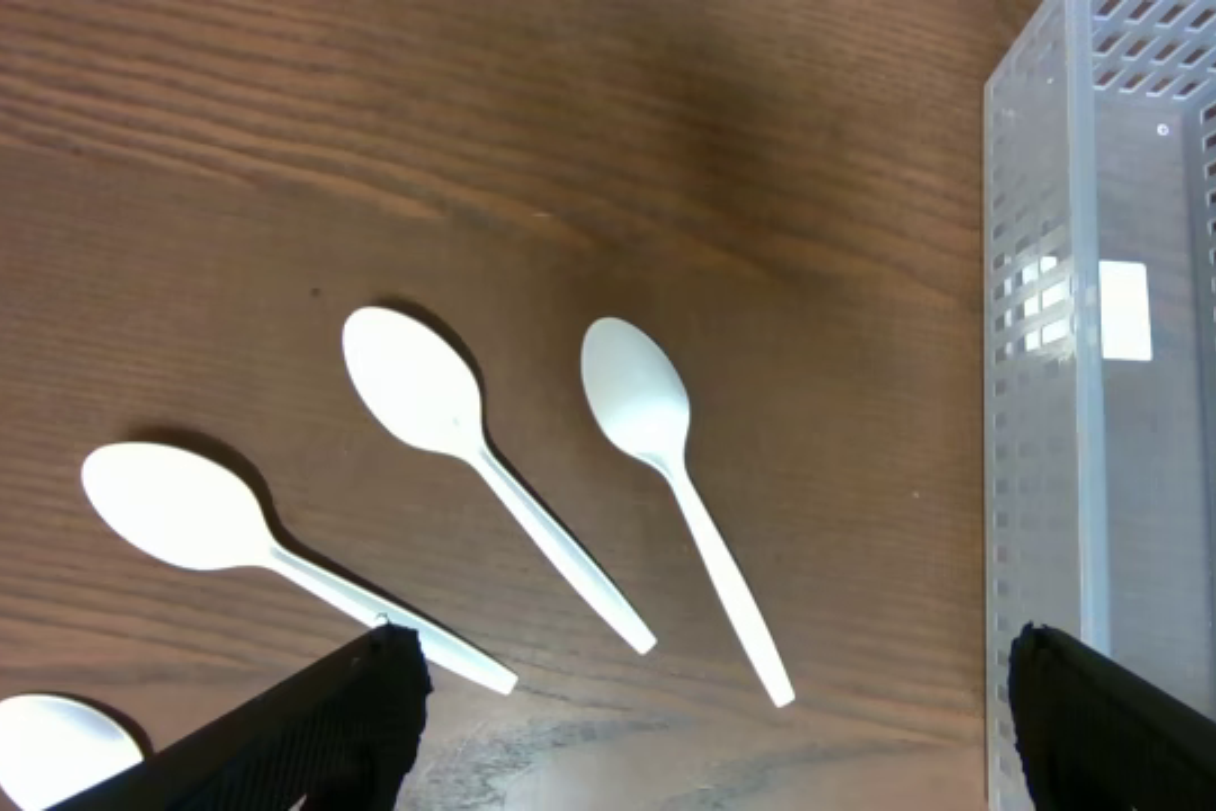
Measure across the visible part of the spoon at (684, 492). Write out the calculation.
Real span: about 17.1 cm
Endpoints: (598, 320), (789, 701)
Span in pixels = sqrt((789 - 598)^2 + (701 - 320)^2) = 426 px
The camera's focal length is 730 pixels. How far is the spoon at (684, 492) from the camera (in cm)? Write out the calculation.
Distance = focal length * real span / span in pixels = 730 * 17.1 / 426 = 29.3 cm
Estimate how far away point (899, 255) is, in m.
0.322
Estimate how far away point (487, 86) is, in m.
0.309
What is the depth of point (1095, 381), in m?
0.229
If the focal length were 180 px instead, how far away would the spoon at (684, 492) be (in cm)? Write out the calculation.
Distance = focal length * real span / span in pixels = 180 * 17.1 / 426 = 7.2 cm
